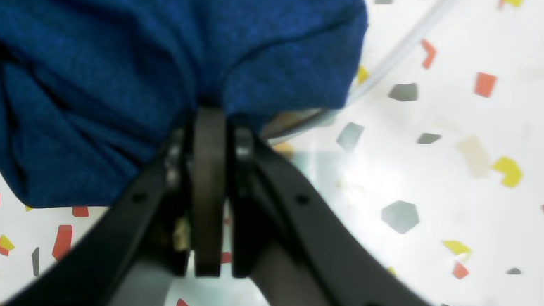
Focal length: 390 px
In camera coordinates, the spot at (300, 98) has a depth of 13.1 centimetres.
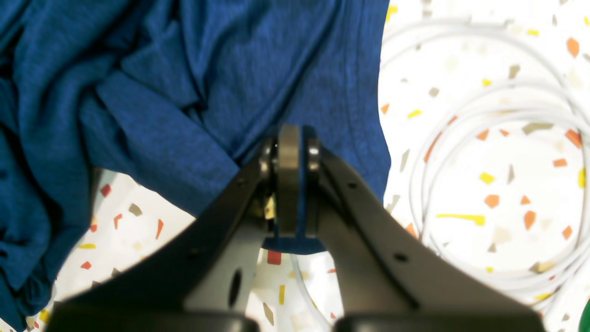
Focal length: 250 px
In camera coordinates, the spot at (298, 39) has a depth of 15.0 centimetres.
